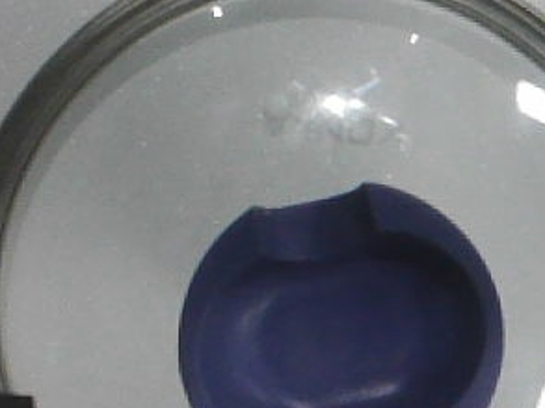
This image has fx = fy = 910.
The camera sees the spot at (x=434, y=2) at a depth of 22.5 cm.
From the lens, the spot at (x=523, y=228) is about 22.5 cm away.
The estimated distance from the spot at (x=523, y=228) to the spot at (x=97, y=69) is 11.1 cm.
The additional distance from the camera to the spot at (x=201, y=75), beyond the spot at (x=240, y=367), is 5.6 cm.
